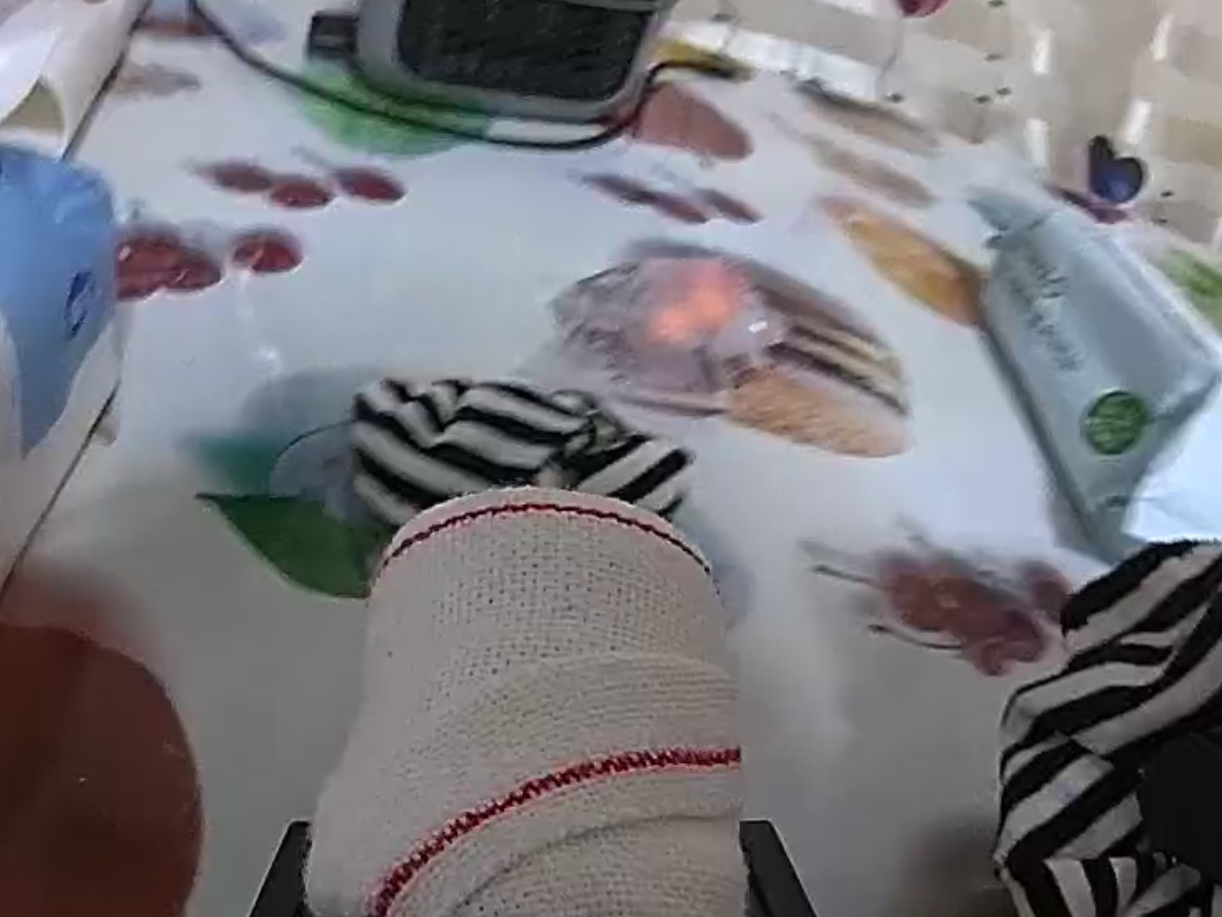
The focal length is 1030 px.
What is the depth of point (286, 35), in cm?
40.0
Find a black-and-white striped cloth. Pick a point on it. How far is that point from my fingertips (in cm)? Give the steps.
Where the fingertips would meet: at (522, 852), depth ≈ 13.1 cm
Black-and-white striped cloth: at (438, 440), depth ≈ 20.9 cm
Forward = object depth − fingertip depth = 20.9 − 13.1 = 7.8 cm
Right of the fingertips ≈ -1.7 cm
Down from the fingertips ≈ -6.4 cm
Distance = √(forward² + right² + down²) = √(7.8² + (-1.7)² + (-6.4)²) = 10.2 cm
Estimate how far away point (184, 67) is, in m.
0.362
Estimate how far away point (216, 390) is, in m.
0.240
